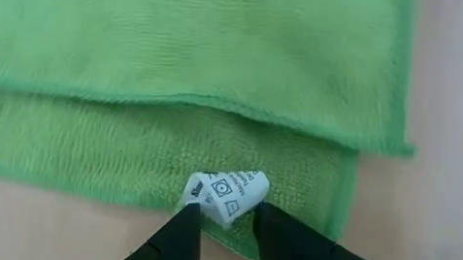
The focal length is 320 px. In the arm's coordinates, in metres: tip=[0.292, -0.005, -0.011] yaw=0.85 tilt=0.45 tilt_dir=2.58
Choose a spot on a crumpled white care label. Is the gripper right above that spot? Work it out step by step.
Crumpled white care label: at (225, 193)
Where the gripper would land: (227, 222)
Error right in the picture: about -0.001 m
Error up in the picture: about 0.010 m
Picture right, in the arm's axes = (cos(yaw), sin(yaw)) = (cos(0.85), sin(0.85)) = (0.660, 0.751)
Picture up, in the arm's axes = (-sin(yaw), cos(yaw)) = (-0.751, 0.660)
Move = error right * picture right + error up * picture up = -0.001 * (0.660, 0.751) + 0.010 * (-0.751, 0.660) = (-0.008, 0.006) m
New position = tip + move = (0.292, -0.005) + (-0.008, 0.006) = (0.284, 0.001) m
Distance to move = sqrt((-0.008)^2 + 0.006^2) = 0.010 m
Lined up (within 0.02 m)? 0.010 < 0.02, so yes
